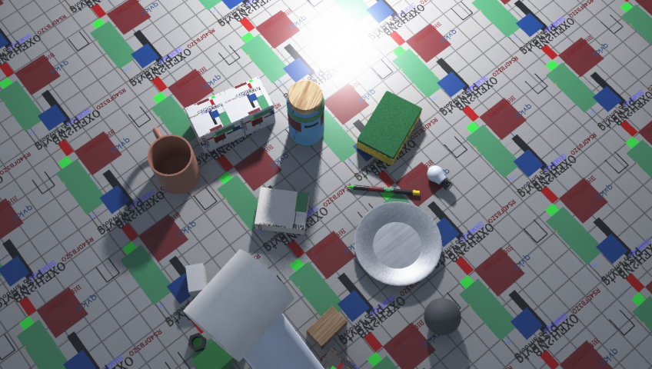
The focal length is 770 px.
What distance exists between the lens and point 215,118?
1.31 metres

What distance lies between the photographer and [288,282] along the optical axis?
4.198 feet

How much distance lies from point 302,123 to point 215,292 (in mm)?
653

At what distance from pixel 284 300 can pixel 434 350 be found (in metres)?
0.64

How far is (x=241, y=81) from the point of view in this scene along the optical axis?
1411mm

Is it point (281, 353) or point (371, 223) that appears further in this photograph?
point (371, 223)

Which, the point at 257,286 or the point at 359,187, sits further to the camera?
the point at 359,187

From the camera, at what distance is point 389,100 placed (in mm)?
1360

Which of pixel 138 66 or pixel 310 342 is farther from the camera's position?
pixel 138 66

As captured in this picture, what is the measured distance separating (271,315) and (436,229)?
67.8cm

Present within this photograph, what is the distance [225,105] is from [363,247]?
33.6 centimetres

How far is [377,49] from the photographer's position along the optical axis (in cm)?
143.6

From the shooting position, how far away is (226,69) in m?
1.42

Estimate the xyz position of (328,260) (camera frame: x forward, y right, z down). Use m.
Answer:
(1.293, 0.005, 0.128)

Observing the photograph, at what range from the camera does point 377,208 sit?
1307mm

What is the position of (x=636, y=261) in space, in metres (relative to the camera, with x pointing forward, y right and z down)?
(1.296, 0.521, 0.130)

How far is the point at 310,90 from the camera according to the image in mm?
1246
